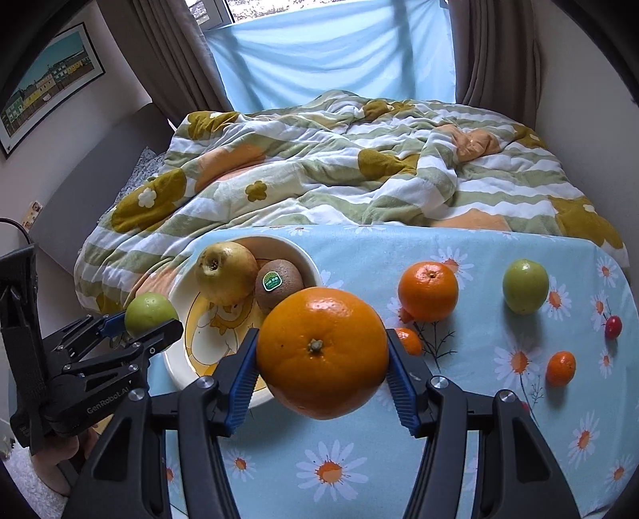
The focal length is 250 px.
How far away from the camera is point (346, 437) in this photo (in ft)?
0.589

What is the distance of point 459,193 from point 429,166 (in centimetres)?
11.5

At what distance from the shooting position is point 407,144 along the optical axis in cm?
67.1

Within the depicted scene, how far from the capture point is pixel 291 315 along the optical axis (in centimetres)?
9.4

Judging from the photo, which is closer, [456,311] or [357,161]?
[456,311]

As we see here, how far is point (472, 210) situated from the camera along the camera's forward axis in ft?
1.527

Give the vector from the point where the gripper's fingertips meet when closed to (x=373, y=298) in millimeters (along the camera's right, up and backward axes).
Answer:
(54, 10, -118)

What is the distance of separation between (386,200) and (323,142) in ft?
1.275

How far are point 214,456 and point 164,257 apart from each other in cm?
76.9

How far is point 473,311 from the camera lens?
21.2 cm

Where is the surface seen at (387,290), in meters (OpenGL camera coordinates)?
(0.071, -0.018, -0.248)

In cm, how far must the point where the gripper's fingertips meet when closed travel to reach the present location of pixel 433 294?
11.4

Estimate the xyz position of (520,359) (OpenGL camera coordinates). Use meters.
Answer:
(0.198, -0.086, -0.170)

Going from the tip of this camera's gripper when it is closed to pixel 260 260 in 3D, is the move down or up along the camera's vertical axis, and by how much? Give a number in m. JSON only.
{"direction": "up", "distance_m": 0.052}

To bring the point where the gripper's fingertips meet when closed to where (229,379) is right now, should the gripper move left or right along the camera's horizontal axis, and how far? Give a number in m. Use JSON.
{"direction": "left", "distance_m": 0.033}

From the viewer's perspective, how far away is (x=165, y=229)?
665mm

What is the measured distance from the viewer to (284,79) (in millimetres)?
1070

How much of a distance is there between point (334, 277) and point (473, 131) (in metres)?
0.823

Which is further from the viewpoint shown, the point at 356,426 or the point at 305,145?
the point at 305,145

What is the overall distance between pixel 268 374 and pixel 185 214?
737mm

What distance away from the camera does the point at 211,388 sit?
0.069 metres

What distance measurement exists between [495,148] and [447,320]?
749 mm

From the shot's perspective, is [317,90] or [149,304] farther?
[317,90]

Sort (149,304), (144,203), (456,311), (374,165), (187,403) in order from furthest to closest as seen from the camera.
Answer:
(144,203), (374,165), (456,311), (149,304), (187,403)

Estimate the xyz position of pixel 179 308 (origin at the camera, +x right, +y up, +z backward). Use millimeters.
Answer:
(-175, -45, -270)

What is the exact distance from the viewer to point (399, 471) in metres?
0.150

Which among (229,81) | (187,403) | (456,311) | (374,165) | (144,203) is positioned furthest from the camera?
(229,81)
